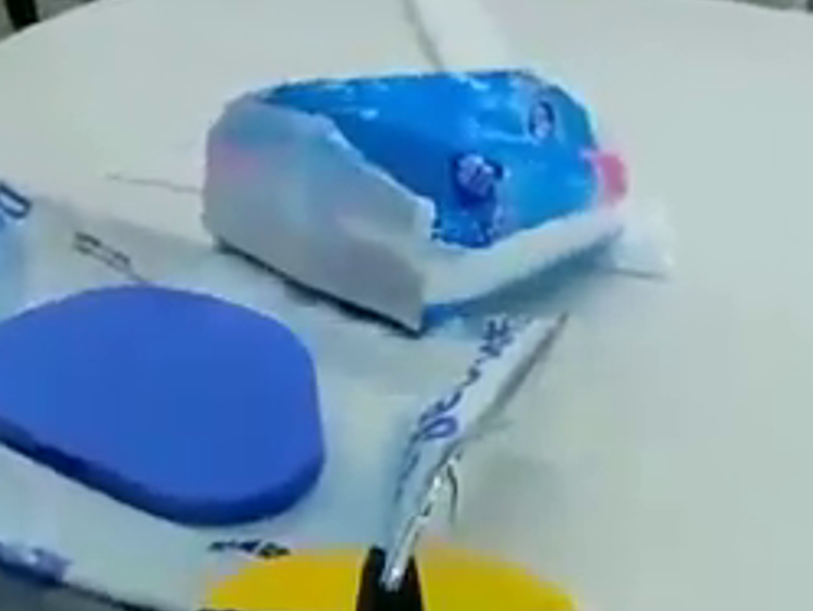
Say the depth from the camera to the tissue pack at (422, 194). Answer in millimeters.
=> 215 mm from the camera.
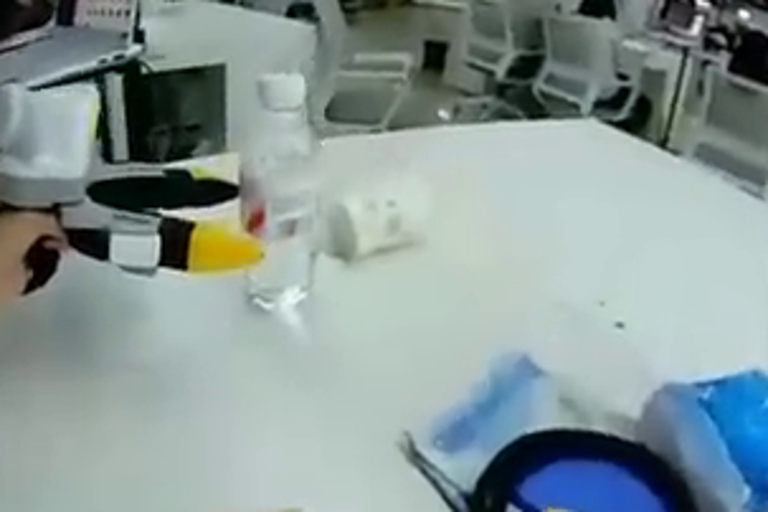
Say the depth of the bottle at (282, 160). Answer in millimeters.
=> 351 mm from the camera.
